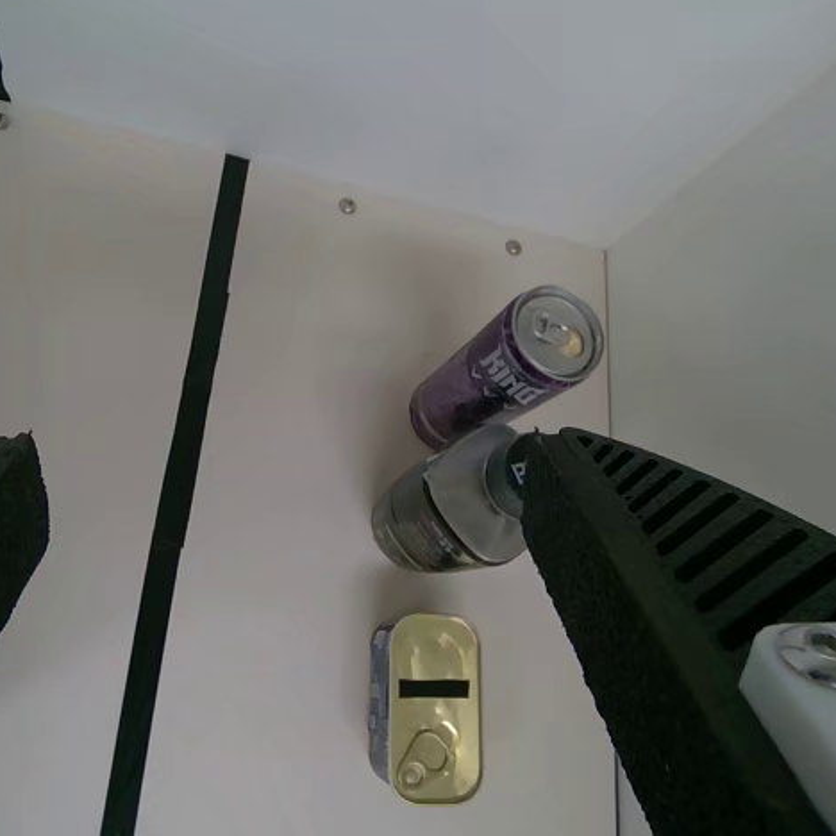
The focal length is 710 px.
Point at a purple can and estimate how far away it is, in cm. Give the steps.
Location: (542, 345)
Endpoints: (482, 330), (525, 410)
Size in the image = √((525 - 482)² + (410 - 330)²) = 91 px
Actual size ≈ 5.1 cm
Depth = focal length × actual size / size in the image = 710 × 5.1 / 91 = 39.8 cm
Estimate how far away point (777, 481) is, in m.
0.388
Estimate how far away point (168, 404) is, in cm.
45.9
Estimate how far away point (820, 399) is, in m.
0.372
